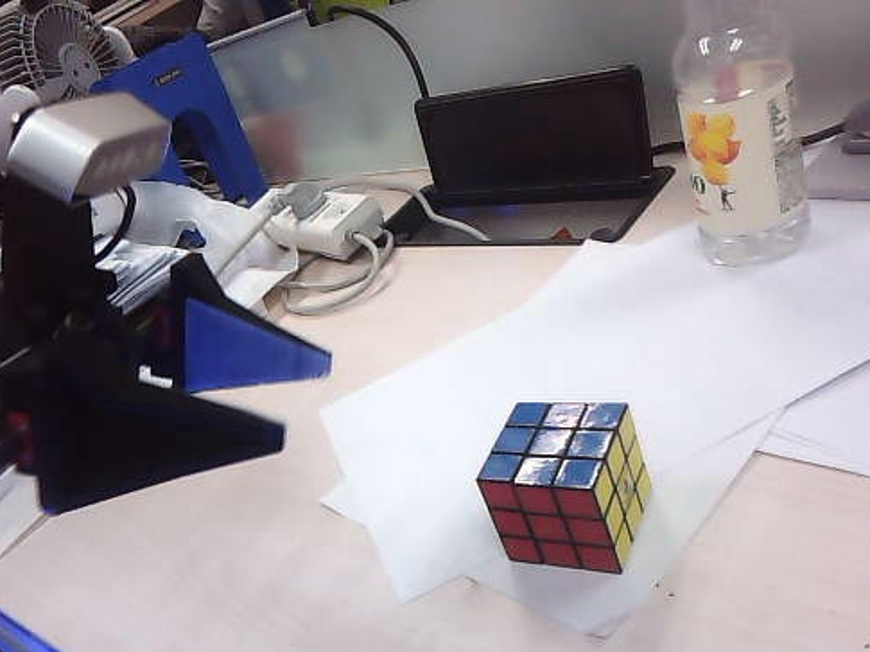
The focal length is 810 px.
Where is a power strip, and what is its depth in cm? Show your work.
Position in the image: (345, 214)
Endpoints: (274, 218), (381, 230)
Apparent size = sqrt((381 - 274)**2 + (230 - 218)**2) = 108 px
Actual size ~ 10.9 cm
Depth = focal length * actual size / apparent size = 810 * 10.9 / 108 = 81.8 cm
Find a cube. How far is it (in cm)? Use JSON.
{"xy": [565, 484], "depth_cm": 35.8}
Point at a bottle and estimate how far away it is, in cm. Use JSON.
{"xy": [732, 54], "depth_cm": 46.4}
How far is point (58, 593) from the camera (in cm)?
54.5
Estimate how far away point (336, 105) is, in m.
0.91
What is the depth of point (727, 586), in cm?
35.6
